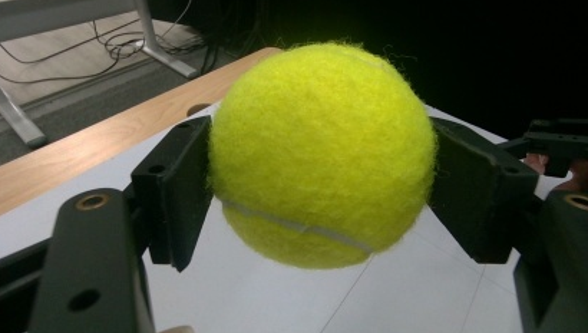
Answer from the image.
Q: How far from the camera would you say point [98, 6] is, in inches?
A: The camera is 61.4in from point [98, 6].
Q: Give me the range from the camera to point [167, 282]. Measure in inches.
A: Maybe 10.6in.
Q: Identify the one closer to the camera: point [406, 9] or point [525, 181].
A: Point [525, 181] is nearer the lens.
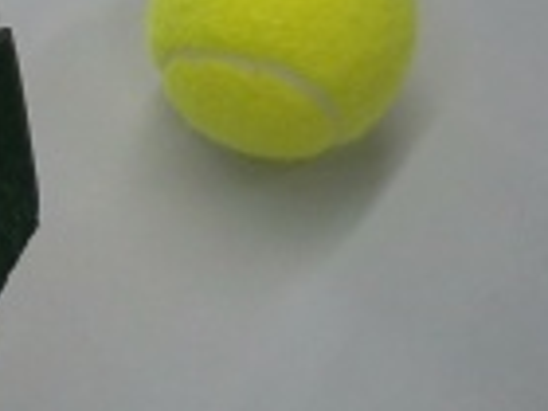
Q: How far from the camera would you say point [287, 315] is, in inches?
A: The camera is 8.4in from point [287, 315].
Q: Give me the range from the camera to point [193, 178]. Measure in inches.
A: Maybe 9.0in.
